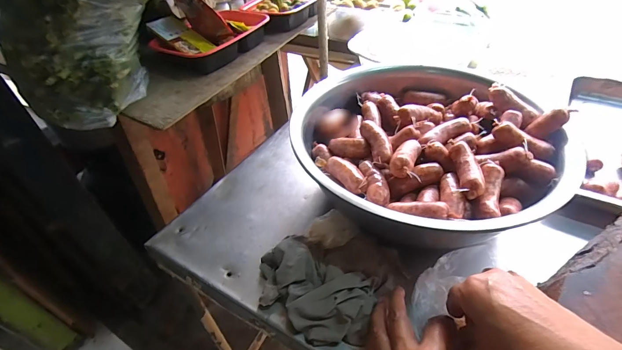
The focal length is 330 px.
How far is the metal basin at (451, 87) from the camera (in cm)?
49.2
